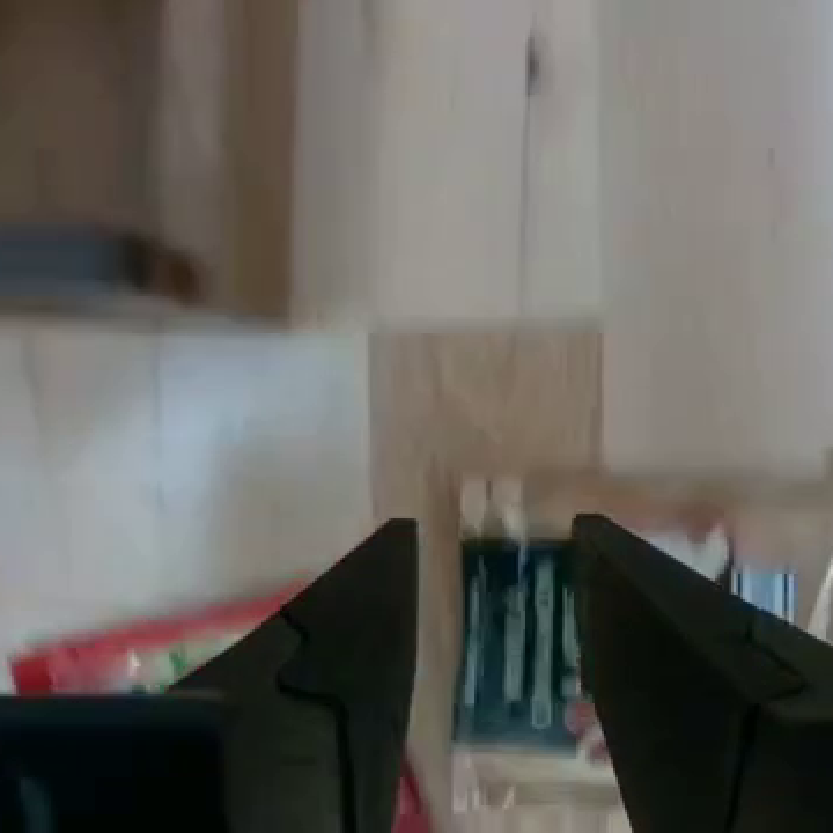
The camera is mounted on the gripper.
Prompt: What advance is still needed to bring the fingertips level with the pale sachet located at column 519, row 653 in metres? Tell me briefly.
Response: Roughly 0.028 m ahead of the tips.

Prompt: how far is the pale sachet located at column 519, row 653 off the gripper line vertically in the hand cam
Answer in metres. Answer in a sentence.
Response: That's 0.038 m down, gripper frame.

Prompt: How much do the fingers need to go left or right to get in line with the pale sachet located at column 519, row 653 in metres? Tell me briefly.
Response: Just about 0.007 m right.

